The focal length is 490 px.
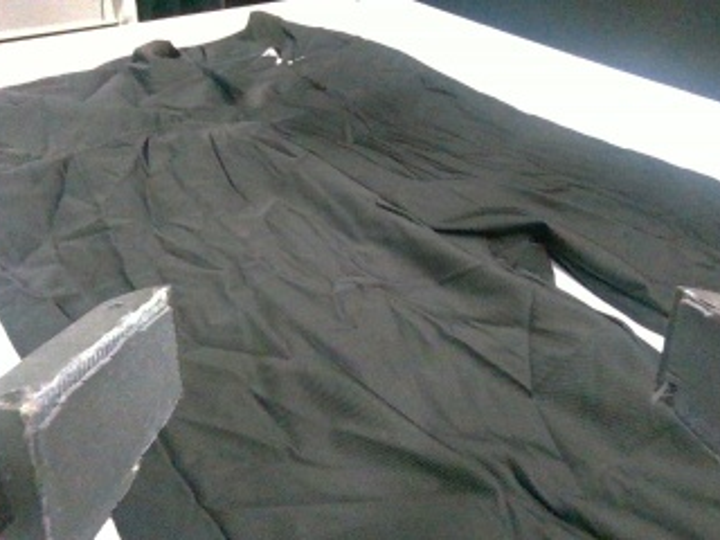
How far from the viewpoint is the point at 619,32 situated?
498mm

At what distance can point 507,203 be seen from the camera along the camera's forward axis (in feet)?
0.90

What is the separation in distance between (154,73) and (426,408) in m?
0.29

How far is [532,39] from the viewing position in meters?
0.55

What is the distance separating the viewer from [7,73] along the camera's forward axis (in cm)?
33.0

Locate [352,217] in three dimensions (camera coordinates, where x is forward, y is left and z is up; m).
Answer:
(0.247, 0.004, 0.027)

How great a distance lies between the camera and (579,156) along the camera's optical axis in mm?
334

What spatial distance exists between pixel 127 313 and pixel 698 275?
10.75 inches

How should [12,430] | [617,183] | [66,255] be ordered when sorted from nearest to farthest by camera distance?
[12,430]
[66,255]
[617,183]

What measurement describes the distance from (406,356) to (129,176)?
165mm

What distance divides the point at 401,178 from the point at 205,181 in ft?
0.35

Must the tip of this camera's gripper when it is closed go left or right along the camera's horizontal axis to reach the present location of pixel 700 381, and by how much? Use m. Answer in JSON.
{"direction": "right", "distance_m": 0.040}

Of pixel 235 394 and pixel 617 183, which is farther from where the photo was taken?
pixel 617 183

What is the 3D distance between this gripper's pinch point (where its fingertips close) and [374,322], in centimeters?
8.8

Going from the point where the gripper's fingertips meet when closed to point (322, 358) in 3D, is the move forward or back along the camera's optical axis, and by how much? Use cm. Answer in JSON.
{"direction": "forward", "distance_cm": 7.0}

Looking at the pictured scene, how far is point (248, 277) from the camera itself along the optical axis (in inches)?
8.23

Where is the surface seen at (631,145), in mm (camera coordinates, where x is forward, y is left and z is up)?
(366, -208, 96)

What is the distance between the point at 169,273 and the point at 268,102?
0.16 meters

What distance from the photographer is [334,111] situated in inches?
12.87

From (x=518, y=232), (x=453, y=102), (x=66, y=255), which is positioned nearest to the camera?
(x=66, y=255)

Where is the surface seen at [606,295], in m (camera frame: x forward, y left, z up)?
(0.230, -0.118, -0.012)

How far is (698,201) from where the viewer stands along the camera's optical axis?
30.7 centimetres

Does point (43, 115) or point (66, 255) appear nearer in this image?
point (66, 255)

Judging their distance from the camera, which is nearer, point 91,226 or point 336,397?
point 336,397

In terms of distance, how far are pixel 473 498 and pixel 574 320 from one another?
3.48 inches

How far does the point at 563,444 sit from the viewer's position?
167 millimetres

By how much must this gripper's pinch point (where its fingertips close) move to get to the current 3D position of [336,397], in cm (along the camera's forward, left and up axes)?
(5.9, 2.2, -3.7)
